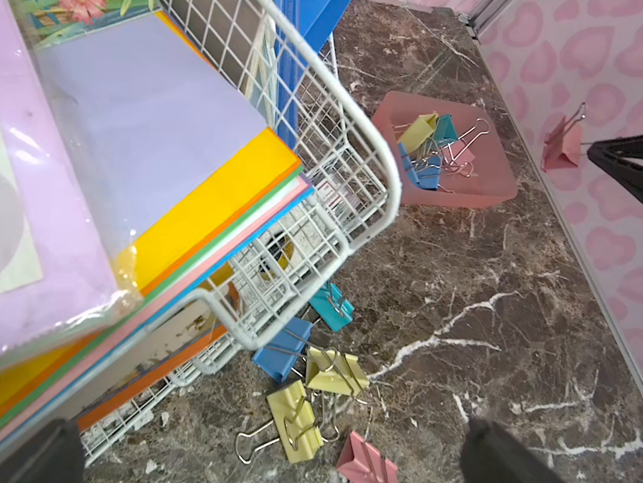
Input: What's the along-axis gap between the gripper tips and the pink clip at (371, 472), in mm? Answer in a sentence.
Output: The forward offset of the pink clip at (371, 472) from the gripper's fingertips along the tool axis is 136 mm.
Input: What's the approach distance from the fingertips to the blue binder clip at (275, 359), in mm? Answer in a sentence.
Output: The remaining forward travel before the fingers are even with the blue binder clip at (275, 359) is 190 mm.
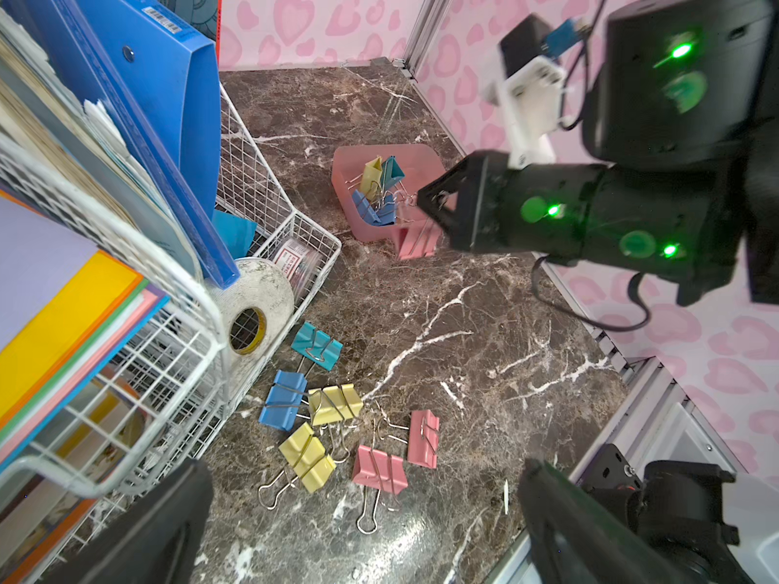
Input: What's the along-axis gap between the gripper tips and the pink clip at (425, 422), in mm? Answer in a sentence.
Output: The forward offset of the pink clip at (425, 422) from the gripper's fingertips along the tool axis is 195 mm.
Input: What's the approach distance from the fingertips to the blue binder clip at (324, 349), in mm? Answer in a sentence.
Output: The remaining forward travel before the fingers are even with the blue binder clip at (324, 349) is 217 mm.
